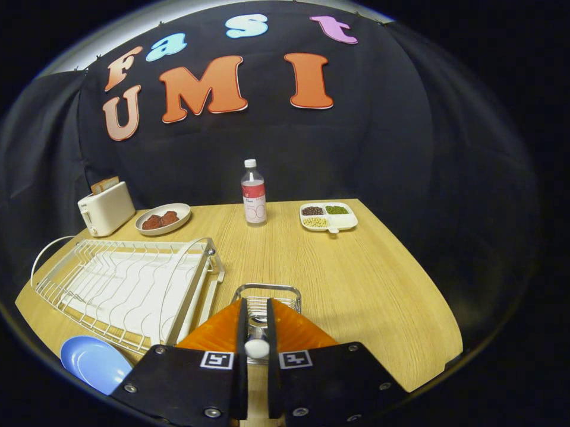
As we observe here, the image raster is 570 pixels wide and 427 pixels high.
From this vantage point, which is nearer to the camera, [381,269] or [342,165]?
[381,269]

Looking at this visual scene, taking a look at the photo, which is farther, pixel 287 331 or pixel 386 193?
pixel 386 193

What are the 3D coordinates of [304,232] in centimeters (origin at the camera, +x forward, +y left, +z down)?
(45.8, -4.6, 5.1)

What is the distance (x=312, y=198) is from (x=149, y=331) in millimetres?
665

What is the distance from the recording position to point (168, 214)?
543 millimetres

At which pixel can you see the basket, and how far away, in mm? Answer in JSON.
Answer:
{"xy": [266, 293], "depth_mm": 285}

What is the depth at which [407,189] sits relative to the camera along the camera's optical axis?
682 millimetres

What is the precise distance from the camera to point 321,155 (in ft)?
2.091

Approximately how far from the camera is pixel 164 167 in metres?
0.658

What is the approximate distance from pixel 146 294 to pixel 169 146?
63.3 centimetres

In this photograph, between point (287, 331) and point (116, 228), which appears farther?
point (116, 228)

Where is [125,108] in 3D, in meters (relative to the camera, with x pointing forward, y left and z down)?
(0.515, 0.676, -0.562)

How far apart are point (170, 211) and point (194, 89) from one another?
525 mm

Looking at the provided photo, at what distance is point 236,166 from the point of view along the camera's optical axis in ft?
2.163

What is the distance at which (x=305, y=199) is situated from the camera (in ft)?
2.360

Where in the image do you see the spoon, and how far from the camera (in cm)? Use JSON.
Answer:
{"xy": [256, 348], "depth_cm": 7.6}

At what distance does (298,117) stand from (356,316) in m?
0.633

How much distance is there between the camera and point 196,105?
54.5 cm

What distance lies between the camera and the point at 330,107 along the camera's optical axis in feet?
1.814
